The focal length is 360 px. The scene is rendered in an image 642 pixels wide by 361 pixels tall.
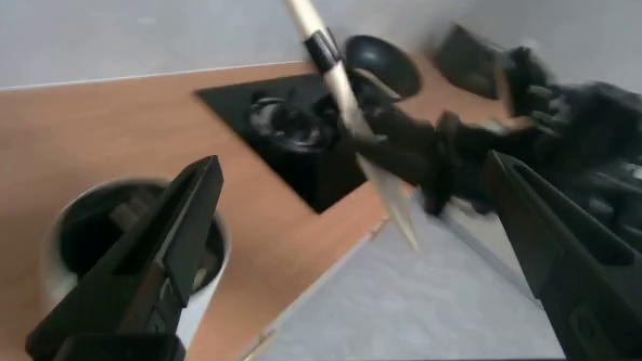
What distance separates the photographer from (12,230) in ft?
1.469

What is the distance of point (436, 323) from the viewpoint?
1760 mm

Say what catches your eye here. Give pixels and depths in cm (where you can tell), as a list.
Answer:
- holder [59, 242]: 27.2 cm
- spatula [339, 85]

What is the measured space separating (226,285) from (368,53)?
0.960 meters

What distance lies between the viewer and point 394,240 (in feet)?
6.501

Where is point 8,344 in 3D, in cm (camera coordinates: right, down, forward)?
(-32.3, 16.9, 37.0)

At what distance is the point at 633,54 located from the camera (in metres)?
1.582

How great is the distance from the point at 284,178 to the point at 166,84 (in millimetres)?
353

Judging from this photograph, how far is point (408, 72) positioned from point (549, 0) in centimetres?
112.4

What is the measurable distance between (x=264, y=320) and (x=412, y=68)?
3.121 ft

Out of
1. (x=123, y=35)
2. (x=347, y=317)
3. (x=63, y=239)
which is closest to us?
(x=63, y=239)

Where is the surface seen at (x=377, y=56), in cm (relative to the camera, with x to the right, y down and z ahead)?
(19.5, -42.4, 121.5)

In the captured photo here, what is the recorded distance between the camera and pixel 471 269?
85.77 inches

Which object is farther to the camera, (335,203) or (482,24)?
(482,24)

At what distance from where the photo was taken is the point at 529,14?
5.842 ft

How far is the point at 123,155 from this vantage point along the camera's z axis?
0.610 metres

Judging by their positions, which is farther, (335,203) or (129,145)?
(335,203)

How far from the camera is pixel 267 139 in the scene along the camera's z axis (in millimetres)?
824
